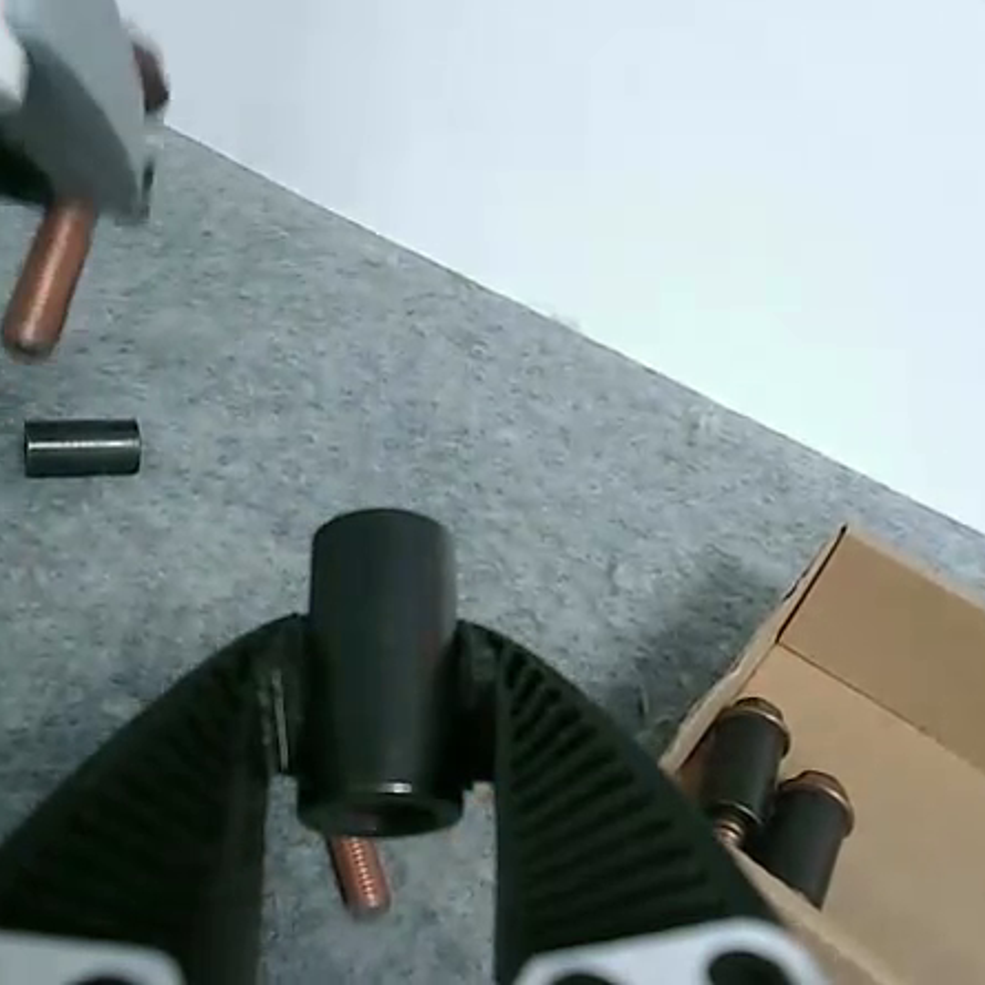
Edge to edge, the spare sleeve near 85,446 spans two centimetres.
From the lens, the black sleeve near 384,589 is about thirteen centimetres away.
